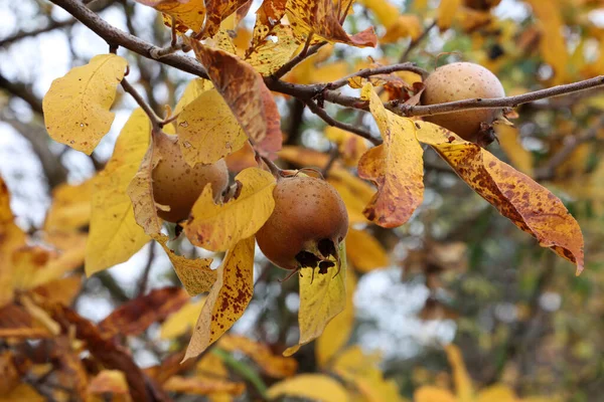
<question>Find the distance between the yellow autumn leaf at (116, 201) and the thin twig at (379, 71). (in cm)</question>
<answer>15.9</answer>
<question>Which sits further from the lens, the pale tan medlar fruit at (304, 224) or the yellow autumn leaf at (116, 201)?</question>
<answer>yellow autumn leaf</answer>
<question>How wide does the hand have to open to take the pale tan medlar fruit at (304, 224), in cm?</question>
<answer>3.9</answer>
<question>how far apart the pale tan medlar fruit at (304, 224) and the yellow leaf at (509, 192)
(in cm)</question>
<answer>8.4</answer>
<question>How far away does the thin twig at (379, 71) sit from the point where this was shot, in cm?</question>
<answer>41.7</answer>
